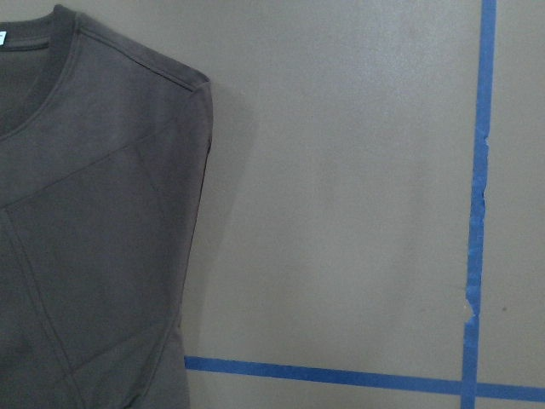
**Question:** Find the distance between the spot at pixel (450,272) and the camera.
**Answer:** 27.4 centimeters

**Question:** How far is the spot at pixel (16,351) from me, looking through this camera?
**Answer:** 29.2 centimeters

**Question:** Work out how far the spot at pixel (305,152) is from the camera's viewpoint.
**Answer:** 28.5 centimeters

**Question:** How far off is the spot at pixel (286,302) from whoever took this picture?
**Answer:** 28.2 centimeters

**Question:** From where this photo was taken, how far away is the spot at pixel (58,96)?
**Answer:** 30.1 centimeters

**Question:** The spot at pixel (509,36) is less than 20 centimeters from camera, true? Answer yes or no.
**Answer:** no

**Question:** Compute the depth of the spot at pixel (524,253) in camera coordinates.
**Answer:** 27.0 centimeters

